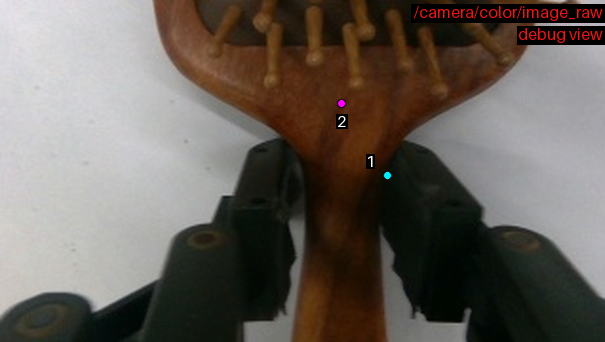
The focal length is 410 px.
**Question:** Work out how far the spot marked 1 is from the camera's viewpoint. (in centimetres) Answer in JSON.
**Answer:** {"value_cm": 8.4}

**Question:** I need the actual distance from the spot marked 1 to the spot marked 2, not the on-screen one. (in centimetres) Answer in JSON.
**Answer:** {"value_cm": 1.8}

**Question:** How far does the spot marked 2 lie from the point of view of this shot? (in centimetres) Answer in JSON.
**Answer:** {"value_cm": 7.7}

